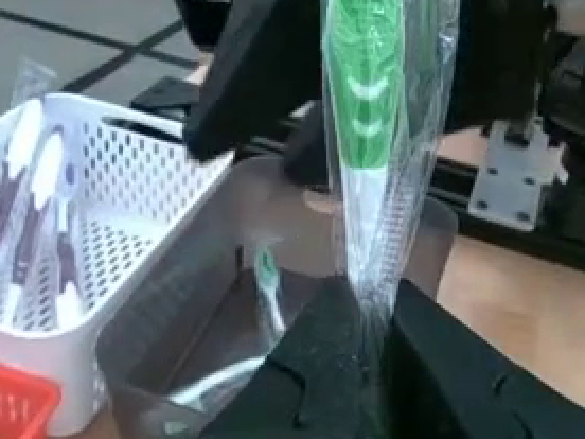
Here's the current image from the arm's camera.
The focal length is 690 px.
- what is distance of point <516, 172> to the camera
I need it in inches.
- Its depth is about 21.6 in.
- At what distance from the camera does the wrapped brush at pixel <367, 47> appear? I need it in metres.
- Roughly 0.094 m from the viewpoint.
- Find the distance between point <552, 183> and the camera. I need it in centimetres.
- Around 54.0 cm.
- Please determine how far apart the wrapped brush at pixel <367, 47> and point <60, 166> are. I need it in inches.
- I'd say 15.0 in.
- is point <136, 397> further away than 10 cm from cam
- yes
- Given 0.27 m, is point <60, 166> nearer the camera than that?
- no
